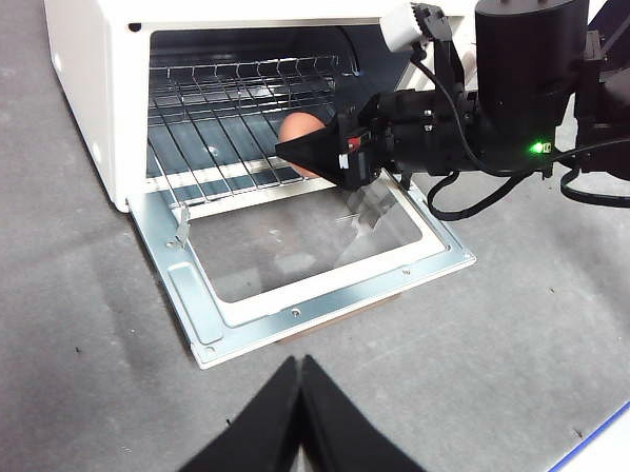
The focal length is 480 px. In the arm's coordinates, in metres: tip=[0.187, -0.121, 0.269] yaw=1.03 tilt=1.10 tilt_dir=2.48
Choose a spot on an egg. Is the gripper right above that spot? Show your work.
Egg: at (299, 128)
Where the gripper would land: below the picture
Error right in the picture ≈ 0.033 m
Error up in the picture ≈ 0.323 m
Picture right, in the arm's axes = (cos(yaw), sin(yaw)) = (cos(1.03), sin(1.03)) = (0.515, 0.857)
Picture up, in the arm's axes = (-sin(yaw), cos(yaw)) = (-0.857, 0.515)
Move = error right × picture right + error up × picture up = 0.033 × (0.515, 0.857) + 0.323 × (-0.857, 0.515) = (-0.260, 0.195) m
Goal = tip + move = (0.187, -0.121) + (-0.260, 0.195) = (-0.073, 0.074) m
Length of the move = √((-0.260)² + 0.195²) = 0.325 m
Lined up (within 0.02 m)? 0.325 ≥ 0.02, so no
